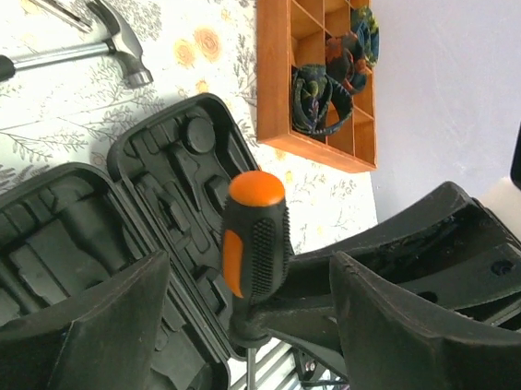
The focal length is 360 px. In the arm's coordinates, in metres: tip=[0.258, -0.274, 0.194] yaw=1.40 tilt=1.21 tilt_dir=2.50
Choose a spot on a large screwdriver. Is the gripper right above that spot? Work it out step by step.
Large screwdriver: pixel (255, 223)
Spot straight below the gripper: (247, 256)
Error right in the image ≈ -0.008 m (measured parallel to the ground, though from here the point appears right of the landing spot)
Error up in the image ≈ 0.013 m
Image right, in the arm's axes = (cos(yaw), sin(yaw)) = (cos(1.40), sin(1.40)) = (0.170, 0.985)
Image up, in the arm's axes = (-sin(yaw), cos(yaw)) = (-0.985, 0.170)
Move = error right × image right + error up × image up = -0.008 × (0.170, 0.985) + 0.013 × (-0.985, 0.170) = (-0.014, -0.006) m
New position = tip + move = (0.258, -0.274) + (-0.014, -0.006) = (0.244, -0.280) m
Length of the move = √((-0.014)² + (-0.006)²) = 0.015 m
Lined up (within 0.02 m)? 0.015 < 0.02, so yes
